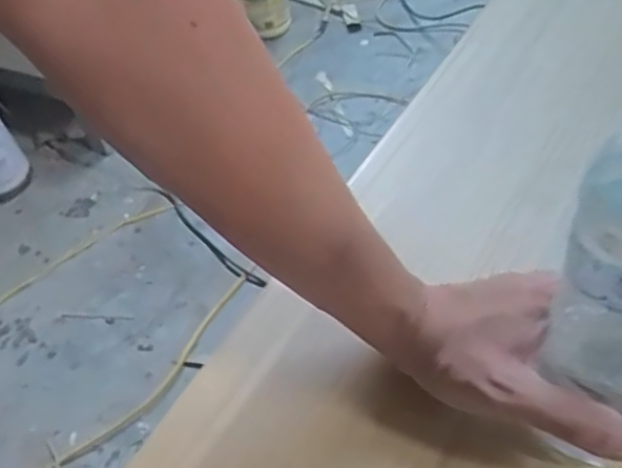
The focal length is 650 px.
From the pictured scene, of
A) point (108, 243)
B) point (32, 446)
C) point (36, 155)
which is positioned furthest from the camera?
point (36, 155)

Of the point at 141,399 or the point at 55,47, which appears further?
the point at 141,399

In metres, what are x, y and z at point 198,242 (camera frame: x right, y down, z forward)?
(-0.255, 0.020, 1.455)

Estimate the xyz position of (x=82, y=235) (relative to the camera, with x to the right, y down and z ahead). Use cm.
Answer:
(-54.5, 0.4, 153.8)

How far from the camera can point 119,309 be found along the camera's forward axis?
4.455 feet

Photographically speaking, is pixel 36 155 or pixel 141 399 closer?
pixel 141 399

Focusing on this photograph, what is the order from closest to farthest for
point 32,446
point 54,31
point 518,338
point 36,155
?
point 54,31 → point 518,338 → point 32,446 → point 36,155

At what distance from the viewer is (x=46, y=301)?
139.3 centimetres

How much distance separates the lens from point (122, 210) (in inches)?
63.49

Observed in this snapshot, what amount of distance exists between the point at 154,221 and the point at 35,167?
43.6 cm

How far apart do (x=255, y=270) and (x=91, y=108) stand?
1.073m

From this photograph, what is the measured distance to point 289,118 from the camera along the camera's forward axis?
0.322m

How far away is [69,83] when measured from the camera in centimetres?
28.3

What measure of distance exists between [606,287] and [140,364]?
3.724ft

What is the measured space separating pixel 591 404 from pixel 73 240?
1402 mm

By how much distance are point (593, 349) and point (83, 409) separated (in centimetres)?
109.9

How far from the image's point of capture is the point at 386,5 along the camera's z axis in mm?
2005

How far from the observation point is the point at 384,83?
179.8 centimetres

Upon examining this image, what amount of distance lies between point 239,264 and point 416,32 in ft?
3.182

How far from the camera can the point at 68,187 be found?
1.645 meters

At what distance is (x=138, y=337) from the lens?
1306mm

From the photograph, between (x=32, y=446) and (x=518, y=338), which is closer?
(x=518, y=338)

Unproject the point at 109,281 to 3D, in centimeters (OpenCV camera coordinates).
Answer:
(-44.2, 10.5, 141.4)
